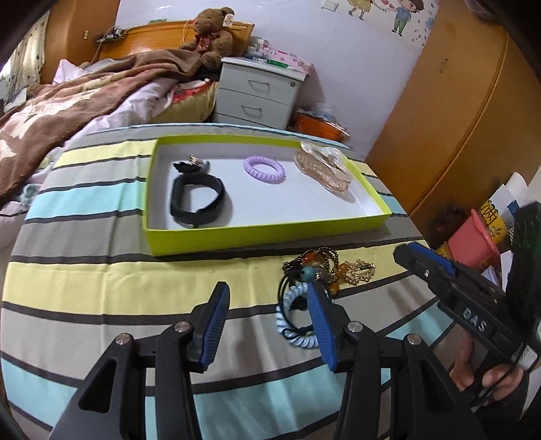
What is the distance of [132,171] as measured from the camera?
0.666ft

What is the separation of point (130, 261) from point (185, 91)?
0.906 m

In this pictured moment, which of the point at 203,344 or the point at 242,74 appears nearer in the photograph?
the point at 203,344

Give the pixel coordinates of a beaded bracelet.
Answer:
[318, 267]

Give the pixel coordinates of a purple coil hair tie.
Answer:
[264, 169]

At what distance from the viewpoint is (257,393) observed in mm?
110

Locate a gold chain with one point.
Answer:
(358, 272)

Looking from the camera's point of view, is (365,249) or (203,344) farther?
(365,249)

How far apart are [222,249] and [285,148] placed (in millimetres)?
189

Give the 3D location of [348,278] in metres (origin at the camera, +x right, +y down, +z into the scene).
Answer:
(0.079, 0.044, 0.190)

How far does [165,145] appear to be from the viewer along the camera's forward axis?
21.8 centimetres

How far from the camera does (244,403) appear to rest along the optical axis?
0.103 meters

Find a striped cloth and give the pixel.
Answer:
(85, 278)

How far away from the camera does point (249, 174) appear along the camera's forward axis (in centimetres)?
25.0

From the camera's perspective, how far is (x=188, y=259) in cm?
16.1

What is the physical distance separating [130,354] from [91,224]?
15.8cm

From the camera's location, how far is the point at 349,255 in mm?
214

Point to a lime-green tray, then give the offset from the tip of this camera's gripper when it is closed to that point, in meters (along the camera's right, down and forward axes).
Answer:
(271, 234), offset (0.003, -0.034, 0.046)

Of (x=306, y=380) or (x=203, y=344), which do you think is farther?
(x=306, y=380)

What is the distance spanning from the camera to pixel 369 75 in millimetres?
940

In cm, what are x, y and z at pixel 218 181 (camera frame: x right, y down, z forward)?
(-5.0, -5.2, 20.4)

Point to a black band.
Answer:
(198, 203)

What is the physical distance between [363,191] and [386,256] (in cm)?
10.2
